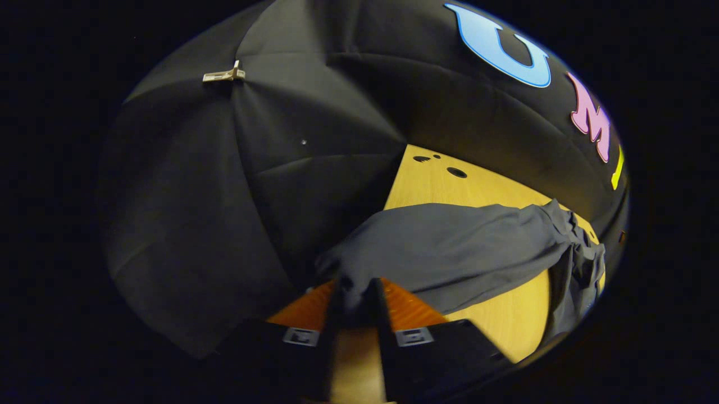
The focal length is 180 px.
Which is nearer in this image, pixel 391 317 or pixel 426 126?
pixel 391 317

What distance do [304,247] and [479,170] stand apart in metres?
0.64

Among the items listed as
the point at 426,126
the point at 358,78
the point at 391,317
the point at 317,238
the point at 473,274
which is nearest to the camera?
the point at 391,317

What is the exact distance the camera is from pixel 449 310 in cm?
12.2

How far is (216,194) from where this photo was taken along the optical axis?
0.26 metres

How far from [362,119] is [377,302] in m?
0.46

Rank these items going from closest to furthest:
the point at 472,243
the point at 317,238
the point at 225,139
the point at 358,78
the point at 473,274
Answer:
the point at 473,274
the point at 472,243
the point at 225,139
the point at 358,78
the point at 317,238

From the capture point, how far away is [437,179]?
1.162 ft

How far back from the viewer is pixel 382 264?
155 millimetres

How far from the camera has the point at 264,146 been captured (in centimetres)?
37.4

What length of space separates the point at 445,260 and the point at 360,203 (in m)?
0.46

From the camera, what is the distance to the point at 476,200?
0.31m

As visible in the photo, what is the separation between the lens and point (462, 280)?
5.69 inches

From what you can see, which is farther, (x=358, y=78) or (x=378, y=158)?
(x=378, y=158)

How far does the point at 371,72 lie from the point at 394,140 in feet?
0.77

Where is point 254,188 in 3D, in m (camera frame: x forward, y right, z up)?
(0.403, -0.266, 0.052)

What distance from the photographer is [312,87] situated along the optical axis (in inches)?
13.10

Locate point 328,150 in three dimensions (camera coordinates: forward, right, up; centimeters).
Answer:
(45.8, -8.1, 17.1)

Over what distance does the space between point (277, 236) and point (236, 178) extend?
26.3 centimetres

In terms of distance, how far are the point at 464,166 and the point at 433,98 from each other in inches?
9.20

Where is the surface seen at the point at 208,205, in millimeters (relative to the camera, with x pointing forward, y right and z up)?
(242, -272, 2)

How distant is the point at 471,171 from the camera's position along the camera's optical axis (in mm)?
422

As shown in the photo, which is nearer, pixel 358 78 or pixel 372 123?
pixel 358 78
